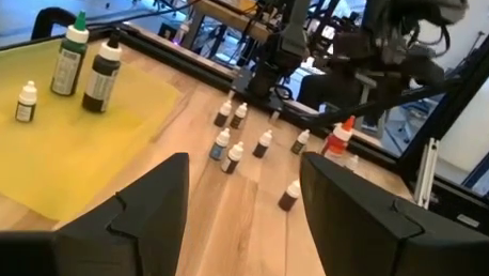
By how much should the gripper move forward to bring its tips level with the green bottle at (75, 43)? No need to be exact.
Approximately 14 in.
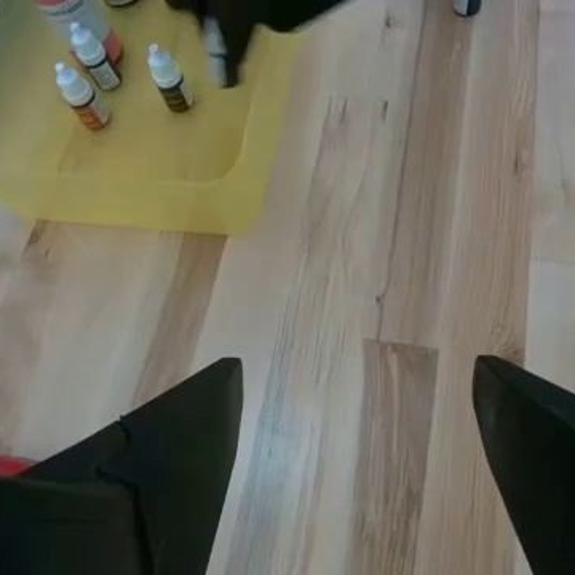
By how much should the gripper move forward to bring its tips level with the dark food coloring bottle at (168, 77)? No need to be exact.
Approximately 10 in.
